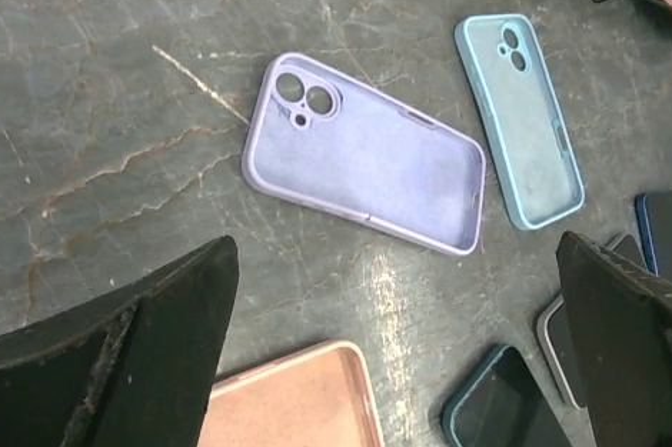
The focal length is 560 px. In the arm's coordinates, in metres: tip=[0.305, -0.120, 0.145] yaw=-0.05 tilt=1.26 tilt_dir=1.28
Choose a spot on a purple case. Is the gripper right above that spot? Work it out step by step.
Purple case: pixel (339, 149)
Spot straight below the gripper: (222, 289)
Error right in the picture ≈ 0.056 m
Error up in the picture ≈ 0.080 m
Picture right, in the arm's axes = (cos(yaw), sin(yaw)) = (cos(-0.05), sin(-0.05)) = (0.999, -0.050)
Picture up, in the arm's axes = (-sin(yaw), cos(yaw)) = (0.050, 0.999)
Move = error right · picture right + error up · picture up = 0.056 · (0.999, -0.050) + 0.080 · (0.050, 0.999) = (0.060, 0.077) m
Goal = tip + move = (0.305, -0.120) + (0.060, 0.077) = (0.365, -0.043) m
Length of the move = √(0.060² + 0.077²) = 0.098 m
Lined up (within 0.02 m)? 0.098 ≥ 0.02, so no
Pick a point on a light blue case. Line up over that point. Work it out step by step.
Light blue case: pixel (501, 53)
Spot straight below the gripper: (222, 289)
Error right in the picture ≈ 0.184 m
Error up in the picture ≈ 0.179 m
Picture right, in the arm's axes = (cos(yaw), sin(yaw)) = (cos(-0.05), sin(-0.05)) = (0.999, -0.050)
Picture up, in the arm's axes = (-sin(yaw), cos(yaw)) = (0.050, 0.999)
Move = error right · picture right + error up · picture up = 0.184 · (0.999, -0.050) + 0.179 · (0.050, 0.999) = (0.193, 0.170) m
Goal = tip + move = (0.305, -0.120) + (0.193, 0.170) = (0.498, 0.050) m
Length of the move = √(0.193² + 0.170²) = 0.257 m
Lined up already (within 0.02 m)? 0.257 ≥ 0.02, so no
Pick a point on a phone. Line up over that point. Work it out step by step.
Phone: pixel (504, 432)
Spot straight below the gripper: (222, 289)
Error right in the picture ≈ 0.172 m
Error up in the picture ≈ -0.072 m
Picture right, in the arm's axes = (cos(yaw), sin(yaw)) = (cos(-0.05), sin(-0.05)) = (0.999, -0.050)
Picture up, in the arm's axes = (-sin(yaw), cos(yaw)) = (0.050, 0.999)
Move = error right · picture right + error up · picture up = 0.172 · (0.999, -0.050) + (-0.072) · (0.050, 0.999) = (0.168, -0.081) m
Goal = tip + move = (0.305, -0.120) + (0.168, -0.081) = (0.473, -0.201) m
Length of the move = √(0.168² + (-0.081)²) = 0.187 m
Lined up already (within 0.02 m)? 0.187 ≥ 0.02, so no
